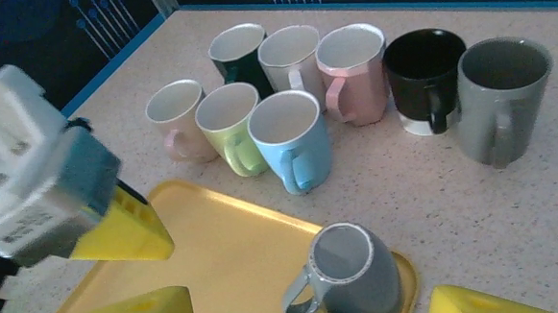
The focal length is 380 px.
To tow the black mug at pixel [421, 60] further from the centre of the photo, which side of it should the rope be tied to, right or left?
right
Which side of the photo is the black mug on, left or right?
right
